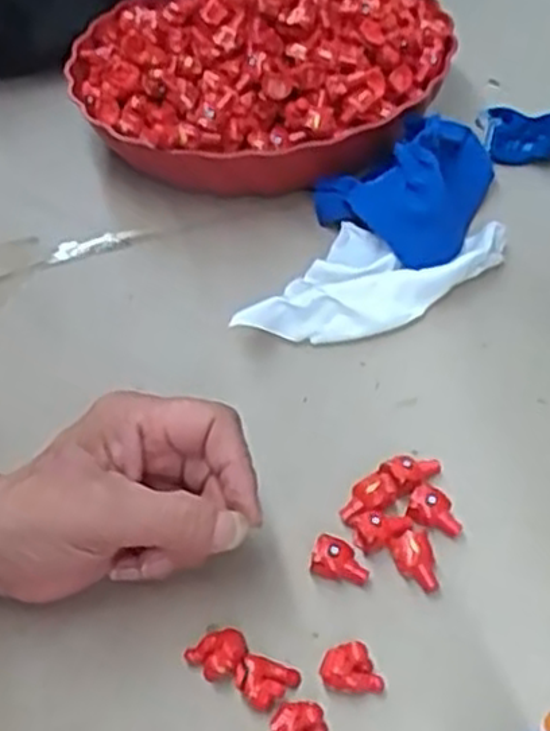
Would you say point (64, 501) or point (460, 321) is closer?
point (64, 501)

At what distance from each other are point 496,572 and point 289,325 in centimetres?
16.2

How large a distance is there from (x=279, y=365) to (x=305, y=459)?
5.8 centimetres

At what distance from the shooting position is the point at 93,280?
1.715 ft

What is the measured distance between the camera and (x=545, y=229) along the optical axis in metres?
0.516

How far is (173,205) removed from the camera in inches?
22.14

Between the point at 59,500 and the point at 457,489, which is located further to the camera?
the point at 457,489

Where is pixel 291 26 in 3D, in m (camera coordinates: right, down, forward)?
(0.010, -0.192, 0.524)

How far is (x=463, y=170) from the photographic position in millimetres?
514

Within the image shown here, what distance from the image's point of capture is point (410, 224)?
0.483 metres

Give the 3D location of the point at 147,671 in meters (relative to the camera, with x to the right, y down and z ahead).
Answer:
(-0.051, 0.123, 0.362)

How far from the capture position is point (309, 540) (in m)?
0.390

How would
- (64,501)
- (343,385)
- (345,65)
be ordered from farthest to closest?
(345,65) → (343,385) → (64,501)

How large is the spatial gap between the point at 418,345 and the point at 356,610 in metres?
0.147

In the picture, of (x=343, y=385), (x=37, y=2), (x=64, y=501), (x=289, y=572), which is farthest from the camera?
(x=37, y=2)

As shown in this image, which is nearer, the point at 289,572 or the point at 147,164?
the point at 289,572

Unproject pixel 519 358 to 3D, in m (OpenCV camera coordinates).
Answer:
(0.121, -0.003, 0.445)

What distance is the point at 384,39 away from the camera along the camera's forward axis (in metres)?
0.542

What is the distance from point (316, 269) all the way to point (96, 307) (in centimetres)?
12.7

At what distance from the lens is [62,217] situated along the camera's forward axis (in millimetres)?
551

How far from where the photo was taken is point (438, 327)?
465 millimetres

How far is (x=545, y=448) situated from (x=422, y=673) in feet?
0.410

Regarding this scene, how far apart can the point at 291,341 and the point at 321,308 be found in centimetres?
2.2
